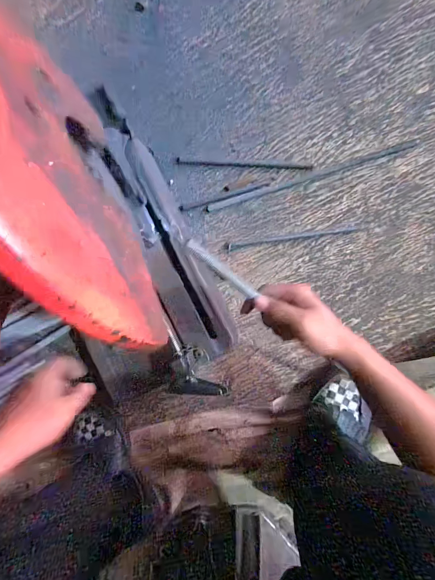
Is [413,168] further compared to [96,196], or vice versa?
[413,168]

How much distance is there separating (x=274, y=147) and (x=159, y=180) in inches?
9.15

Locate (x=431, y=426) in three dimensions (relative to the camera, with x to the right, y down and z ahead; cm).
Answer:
(22.5, 14.3, 31.4)

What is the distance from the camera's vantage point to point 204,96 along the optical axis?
0.587 metres

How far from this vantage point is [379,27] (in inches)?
21.34

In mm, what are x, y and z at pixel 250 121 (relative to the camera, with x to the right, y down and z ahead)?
(65, -326, 579)

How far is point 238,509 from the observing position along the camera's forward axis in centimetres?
56.3

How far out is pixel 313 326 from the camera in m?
0.314

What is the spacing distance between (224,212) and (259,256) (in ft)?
0.364

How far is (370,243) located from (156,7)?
0.632 meters

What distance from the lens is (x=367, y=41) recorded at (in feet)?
1.790

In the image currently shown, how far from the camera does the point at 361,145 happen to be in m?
0.557

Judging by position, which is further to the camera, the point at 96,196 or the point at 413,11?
the point at 413,11

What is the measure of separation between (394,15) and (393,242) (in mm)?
407

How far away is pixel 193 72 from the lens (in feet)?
1.926

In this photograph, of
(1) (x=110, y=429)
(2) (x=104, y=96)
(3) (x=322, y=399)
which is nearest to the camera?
(2) (x=104, y=96)

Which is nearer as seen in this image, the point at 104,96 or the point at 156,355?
the point at 104,96

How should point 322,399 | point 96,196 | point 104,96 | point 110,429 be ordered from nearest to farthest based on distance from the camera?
point 96,196 < point 104,96 < point 322,399 < point 110,429

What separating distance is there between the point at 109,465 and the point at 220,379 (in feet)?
0.849

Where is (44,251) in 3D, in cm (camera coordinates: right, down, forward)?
(-9.4, -2.1, 16.3)

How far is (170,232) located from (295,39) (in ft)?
1.448

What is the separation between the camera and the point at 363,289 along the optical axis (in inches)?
22.14

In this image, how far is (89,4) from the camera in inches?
24.01
